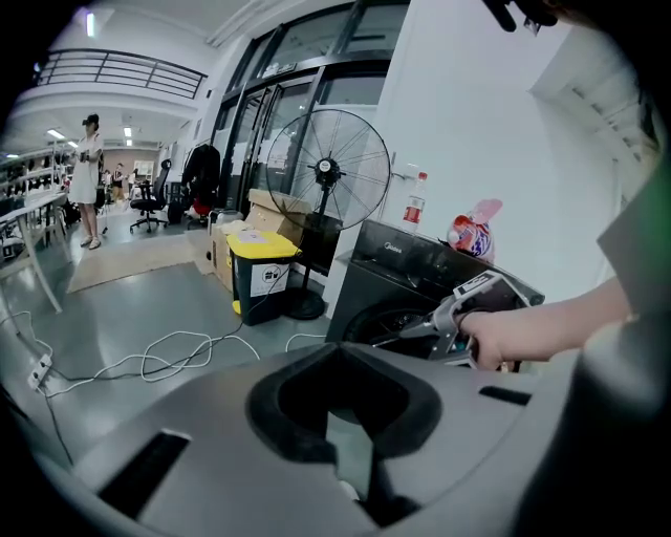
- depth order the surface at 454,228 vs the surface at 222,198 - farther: the surface at 222,198
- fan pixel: 324,173
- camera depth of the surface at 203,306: 94 centimeters
